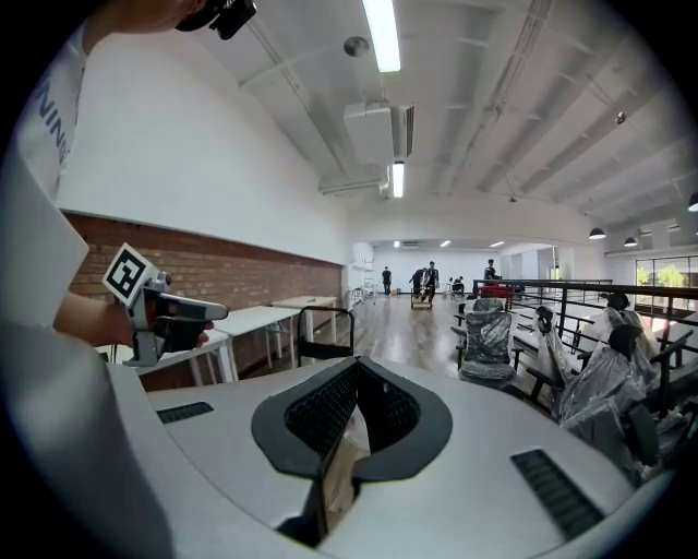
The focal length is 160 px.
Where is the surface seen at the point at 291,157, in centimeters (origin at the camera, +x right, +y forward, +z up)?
(-92.4, 200.4, 177.6)

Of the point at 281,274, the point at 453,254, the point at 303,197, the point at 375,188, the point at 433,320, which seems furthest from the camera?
the point at 453,254

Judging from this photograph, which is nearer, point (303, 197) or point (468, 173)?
point (303, 197)

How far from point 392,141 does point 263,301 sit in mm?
2521

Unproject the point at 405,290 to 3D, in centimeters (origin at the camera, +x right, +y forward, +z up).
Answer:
(174.8, 559.9, -40.8)

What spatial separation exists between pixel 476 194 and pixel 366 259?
12.966ft

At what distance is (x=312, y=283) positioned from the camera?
3051 mm

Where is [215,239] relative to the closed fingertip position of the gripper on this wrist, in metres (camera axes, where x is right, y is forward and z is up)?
(-1.254, 1.101, 0.411)

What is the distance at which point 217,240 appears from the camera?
1232mm

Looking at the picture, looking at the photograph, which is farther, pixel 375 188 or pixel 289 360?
pixel 375 188

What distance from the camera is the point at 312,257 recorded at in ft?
9.02

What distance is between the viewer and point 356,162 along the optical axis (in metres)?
2.78

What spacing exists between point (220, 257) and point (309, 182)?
198.5cm

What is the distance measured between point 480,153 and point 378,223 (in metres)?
2.95

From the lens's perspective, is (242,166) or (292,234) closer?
(242,166)

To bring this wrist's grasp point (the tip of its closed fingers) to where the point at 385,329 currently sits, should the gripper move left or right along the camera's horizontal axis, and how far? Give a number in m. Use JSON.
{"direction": "right", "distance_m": 0.638}

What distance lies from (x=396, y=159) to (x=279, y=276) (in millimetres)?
2477

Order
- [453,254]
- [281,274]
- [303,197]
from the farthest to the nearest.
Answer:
[453,254], [303,197], [281,274]

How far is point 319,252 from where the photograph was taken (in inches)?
117.66

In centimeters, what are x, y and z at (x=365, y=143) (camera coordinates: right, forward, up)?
(13.6, 171.8, 169.6)

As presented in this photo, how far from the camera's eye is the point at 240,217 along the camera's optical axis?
1329 mm

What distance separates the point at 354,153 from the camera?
8.347ft

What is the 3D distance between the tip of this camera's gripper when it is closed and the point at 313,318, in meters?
3.13

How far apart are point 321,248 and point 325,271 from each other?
69.0 centimetres

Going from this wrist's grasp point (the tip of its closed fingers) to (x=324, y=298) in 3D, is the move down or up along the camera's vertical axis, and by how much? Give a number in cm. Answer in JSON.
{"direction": "down", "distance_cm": 23.8}

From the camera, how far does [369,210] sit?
4538 mm

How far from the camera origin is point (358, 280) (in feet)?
17.75
